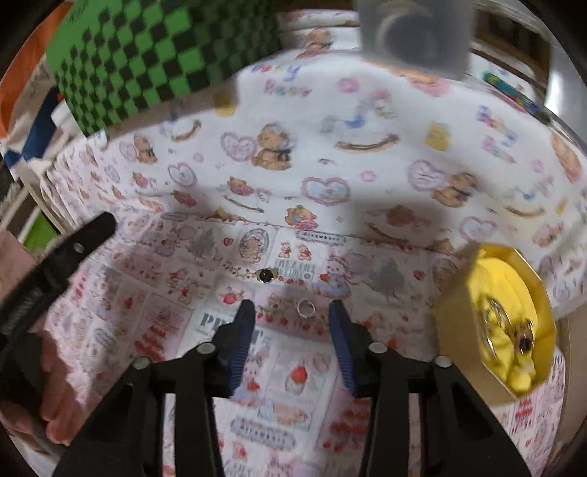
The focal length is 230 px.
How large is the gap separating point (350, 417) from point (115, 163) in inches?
12.89

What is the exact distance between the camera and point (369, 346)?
0.078 meters

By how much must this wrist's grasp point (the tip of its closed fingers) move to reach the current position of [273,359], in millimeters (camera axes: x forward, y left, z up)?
(12, 14, -40)

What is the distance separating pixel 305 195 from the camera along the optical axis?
0.170 m

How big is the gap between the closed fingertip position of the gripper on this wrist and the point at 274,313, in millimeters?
37

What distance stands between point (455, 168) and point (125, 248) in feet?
1.082

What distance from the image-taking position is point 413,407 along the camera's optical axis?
104 mm

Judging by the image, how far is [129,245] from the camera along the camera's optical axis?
0.731ft

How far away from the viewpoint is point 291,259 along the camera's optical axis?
18.7 cm

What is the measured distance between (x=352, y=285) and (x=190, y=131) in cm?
17.3

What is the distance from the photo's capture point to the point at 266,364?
0.454 feet

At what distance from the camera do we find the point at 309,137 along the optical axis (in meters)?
0.128

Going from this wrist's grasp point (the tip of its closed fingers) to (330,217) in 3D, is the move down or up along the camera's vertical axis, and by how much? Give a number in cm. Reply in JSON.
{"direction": "up", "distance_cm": 6.2}

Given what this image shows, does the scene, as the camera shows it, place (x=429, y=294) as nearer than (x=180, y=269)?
Yes

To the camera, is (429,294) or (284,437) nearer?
(284,437)

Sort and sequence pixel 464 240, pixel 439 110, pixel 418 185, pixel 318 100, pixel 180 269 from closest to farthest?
pixel 439 110 < pixel 318 100 < pixel 418 185 < pixel 464 240 < pixel 180 269

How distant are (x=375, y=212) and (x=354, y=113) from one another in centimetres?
8.1

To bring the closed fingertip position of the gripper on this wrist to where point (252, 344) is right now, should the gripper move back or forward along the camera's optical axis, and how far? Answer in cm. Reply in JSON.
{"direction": "forward", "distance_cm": 1.9}

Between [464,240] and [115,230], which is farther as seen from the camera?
[464,240]

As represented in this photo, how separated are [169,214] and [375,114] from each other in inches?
9.57

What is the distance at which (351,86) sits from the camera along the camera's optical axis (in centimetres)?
9.3

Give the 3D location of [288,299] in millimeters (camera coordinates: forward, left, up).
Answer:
(167, 3, -39)

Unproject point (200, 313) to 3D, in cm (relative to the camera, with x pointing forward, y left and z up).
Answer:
(16.7, 7.4, -5.4)

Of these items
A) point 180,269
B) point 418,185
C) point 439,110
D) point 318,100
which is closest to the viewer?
point 439,110

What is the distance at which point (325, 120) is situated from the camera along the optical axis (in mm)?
115

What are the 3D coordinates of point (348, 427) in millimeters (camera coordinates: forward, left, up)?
(105, -36, -115)

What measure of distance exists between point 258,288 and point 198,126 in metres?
0.134
